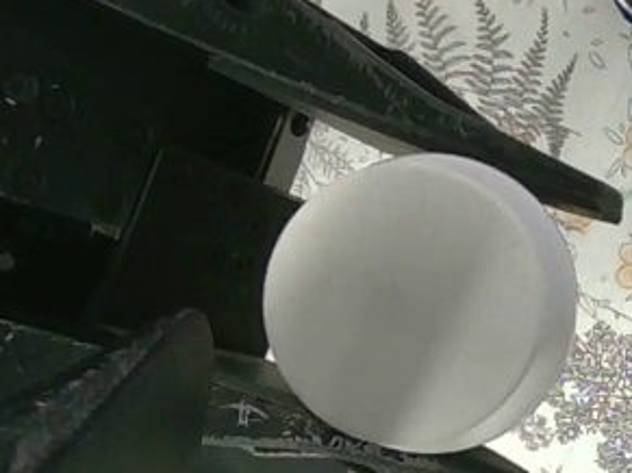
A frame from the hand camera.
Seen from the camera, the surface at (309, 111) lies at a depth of 18.3 cm.
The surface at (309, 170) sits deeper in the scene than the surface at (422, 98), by 34.0 cm.
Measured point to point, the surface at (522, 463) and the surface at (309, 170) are 19.1 cm apart.
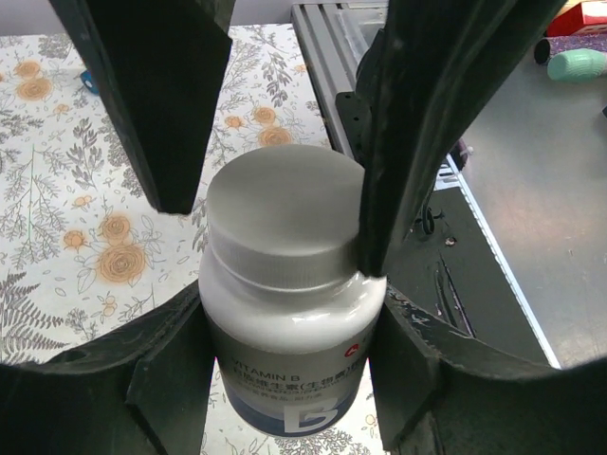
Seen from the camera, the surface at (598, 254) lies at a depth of 43.5 cm.
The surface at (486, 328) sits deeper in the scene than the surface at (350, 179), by 28.1 cm.
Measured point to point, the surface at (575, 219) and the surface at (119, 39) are 50.8 cm apart.
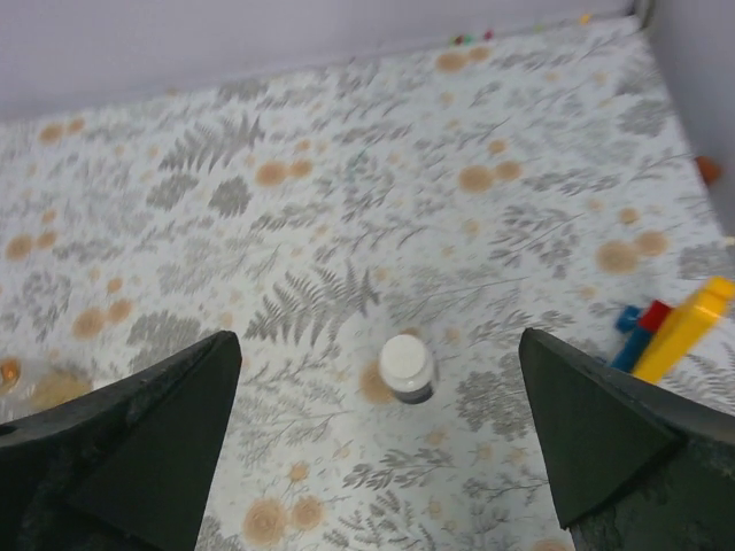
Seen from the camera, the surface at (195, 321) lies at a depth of 57.7 cm.
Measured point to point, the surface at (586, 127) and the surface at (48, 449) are 64.5 cm apart.
